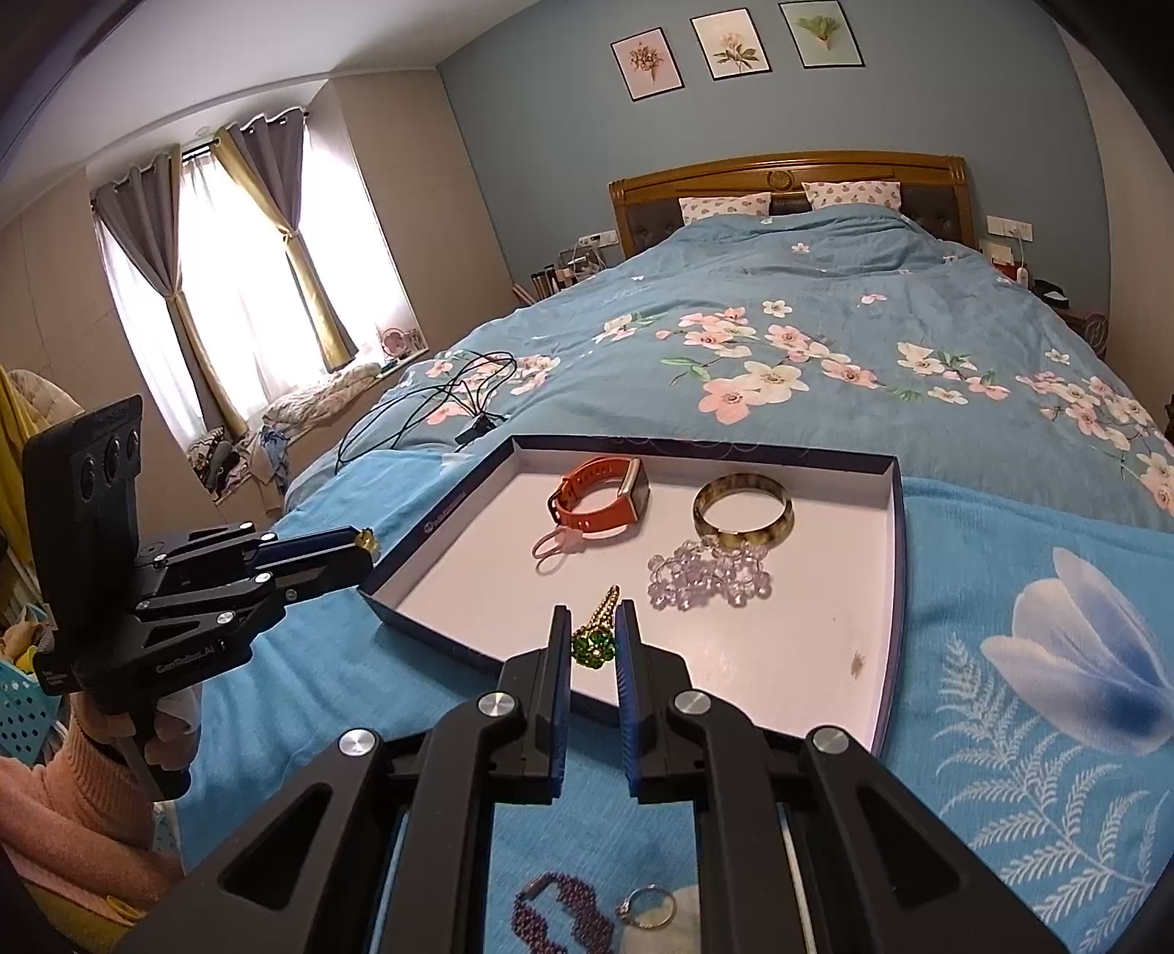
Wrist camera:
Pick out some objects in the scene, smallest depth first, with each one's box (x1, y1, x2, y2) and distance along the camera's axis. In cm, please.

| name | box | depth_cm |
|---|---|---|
| tortoiseshell bangle | [693, 473, 794, 550] | 24.2 |
| red smartwatch | [548, 456, 650, 533] | 28.0 |
| pink hair tie | [531, 526, 586, 565] | 28.6 |
| white shallow box | [360, 436, 905, 753] | 29.3 |
| floral pillow | [802, 181, 901, 211] | 118.6 |
| floral pillow | [679, 192, 771, 225] | 171.6 |

